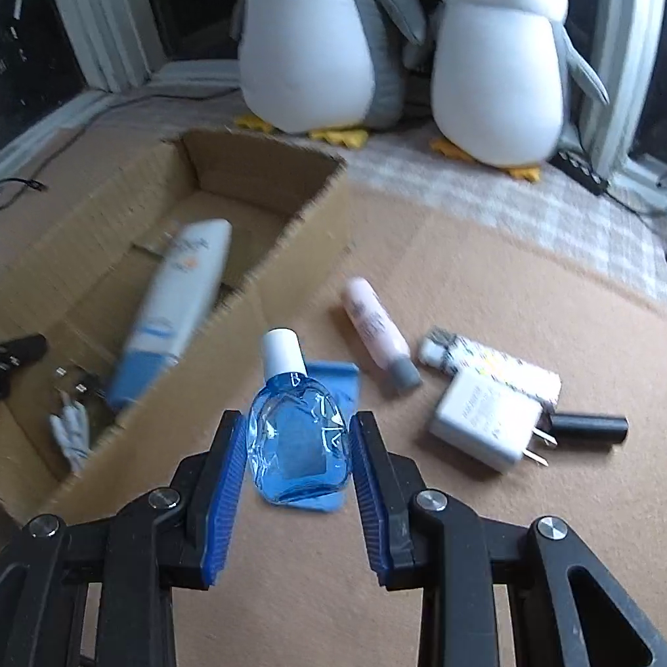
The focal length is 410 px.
Edge to edge, how wide is the blue bottle at x=299, y=440?
1: 1.2 cm 2: 2.7 cm
2

What depth does the camera see the blue bottle at x=299, y=440 at?
1: 31.5 cm 2: 11.1 cm 3: 18.7 cm 4: 6.6 cm
2

